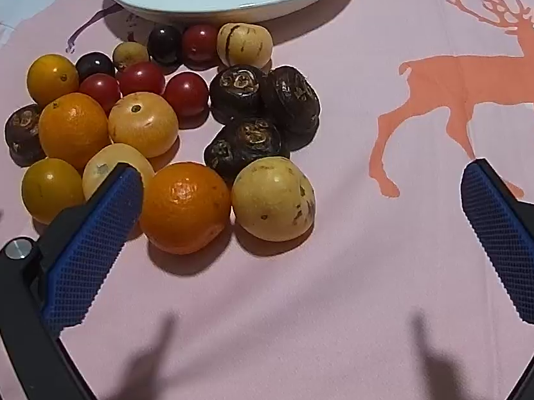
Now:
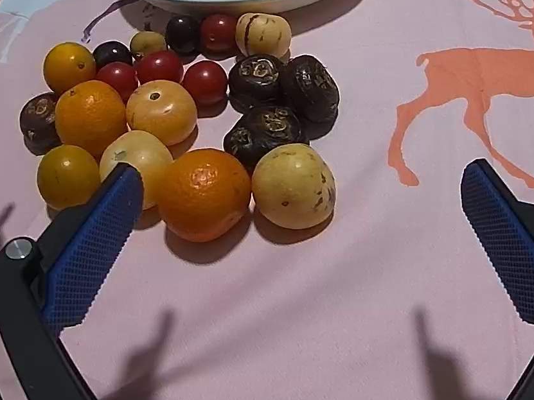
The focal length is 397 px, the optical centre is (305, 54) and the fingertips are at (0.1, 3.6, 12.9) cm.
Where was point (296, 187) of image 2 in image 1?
[274, 201]
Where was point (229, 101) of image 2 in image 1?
[210, 112]
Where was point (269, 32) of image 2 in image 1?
[250, 42]
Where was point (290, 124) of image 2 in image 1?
[270, 136]
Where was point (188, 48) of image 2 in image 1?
[170, 58]
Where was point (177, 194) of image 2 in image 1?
[157, 208]
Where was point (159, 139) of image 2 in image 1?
[140, 152]
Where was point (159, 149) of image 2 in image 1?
[141, 163]
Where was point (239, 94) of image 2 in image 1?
[220, 105]
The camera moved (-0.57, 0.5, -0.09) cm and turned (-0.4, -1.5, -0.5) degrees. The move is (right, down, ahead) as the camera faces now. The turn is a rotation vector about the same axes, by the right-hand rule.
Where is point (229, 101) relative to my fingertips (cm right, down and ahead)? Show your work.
Match in image 1: (210, 112)
Lens distortion: small
Corrected for the turn = (210, 112) rotated by (0.4, 1.5, 0.5) degrees = (221, 108)
Disparity in x = 221 − 229 = -8 px, too small to triangulate
Depth ≈ 25.3 cm
Right of the camera = (x − centre x) × depth ÷ focal length = (229 − 305) × 25.3 ÷ 397 = -4.8 cm
Down from the camera = (y − centre y) × depth ÷ focal length = (101 − 54) × 25.3 ÷ 397 = 3.0 cm
Offset = (right, down, depth) − fingertips = (-4.8, 3.0, 25.3) − (0.1, 3.6, 12.9) = (-4.9, -0.6, 12.4) cm
If I closed now, would that point be between the fingertips? no
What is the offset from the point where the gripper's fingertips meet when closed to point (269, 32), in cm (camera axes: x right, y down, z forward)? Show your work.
Match in image 1: (250, 42)
Lens distortion: small
Corrected for the turn = (250, 42) rotated by (0.4, 1.5, 0.5) degrees = (261, 39)
Disparity in x = 261 − 269 = -8 px, too small to triangulate
Depth ≈ 26.5 cm
Right of the camera = (x − centre x) × depth ÷ focal length = (269 − 305) × 26.5 ÷ 397 = -2.4 cm
Down from the camera = (y − centre y) × depth ÷ focal length = (32 − 54) × 26.5 ÷ 397 = -1.5 cm
Offset = (right, down, depth) − fingertips = (-2.4, -1.5, 26.5) − (0.1, 3.6, 12.9) = (-2.5, -5.1, 13.6) cm
If I closed now, would that point be between the fingertips? no
